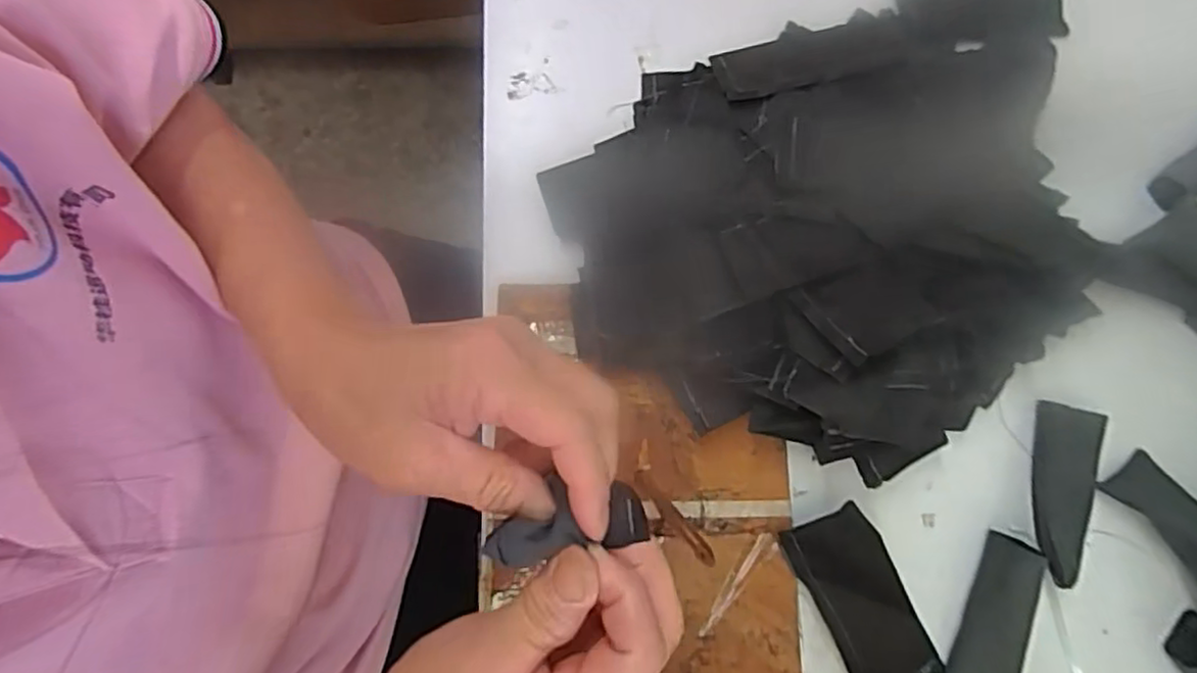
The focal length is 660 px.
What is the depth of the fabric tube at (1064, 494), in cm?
39.8
